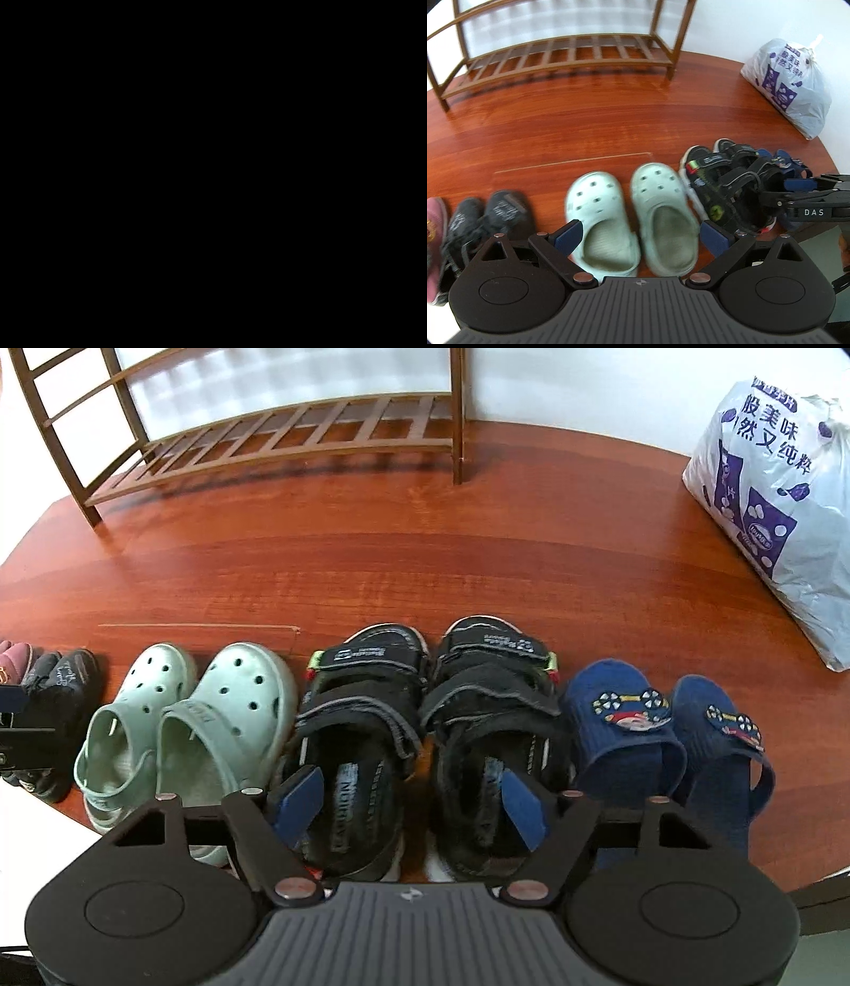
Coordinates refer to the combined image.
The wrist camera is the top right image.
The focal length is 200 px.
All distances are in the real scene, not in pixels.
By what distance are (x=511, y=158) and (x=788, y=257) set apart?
396 millimetres

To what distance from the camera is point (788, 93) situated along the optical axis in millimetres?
459

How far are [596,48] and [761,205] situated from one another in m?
0.55

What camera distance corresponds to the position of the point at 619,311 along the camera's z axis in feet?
0.15

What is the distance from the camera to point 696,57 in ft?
2.15

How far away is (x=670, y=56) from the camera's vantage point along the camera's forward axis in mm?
467

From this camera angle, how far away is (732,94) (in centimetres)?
54.9

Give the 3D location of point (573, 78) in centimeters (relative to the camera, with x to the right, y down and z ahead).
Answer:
(-18.2, -25.2, 45.3)

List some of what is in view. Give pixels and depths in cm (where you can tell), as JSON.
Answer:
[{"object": "pink shoe", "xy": [435, 238]}, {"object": "pale green clogs", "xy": [614, 209], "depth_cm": 24.5}]

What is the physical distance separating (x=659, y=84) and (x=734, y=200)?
355 millimetres

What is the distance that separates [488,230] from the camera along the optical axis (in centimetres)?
18.1

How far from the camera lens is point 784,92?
469 mm

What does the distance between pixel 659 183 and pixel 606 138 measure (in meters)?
0.15

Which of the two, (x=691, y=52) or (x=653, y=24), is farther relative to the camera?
(x=691, y=52)

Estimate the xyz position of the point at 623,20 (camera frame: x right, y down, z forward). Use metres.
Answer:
(-0.063, -0.511, 0.509)

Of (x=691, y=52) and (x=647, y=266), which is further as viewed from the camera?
(x=691, y=52)

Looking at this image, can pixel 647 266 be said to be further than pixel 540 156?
No

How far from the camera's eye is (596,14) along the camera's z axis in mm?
468
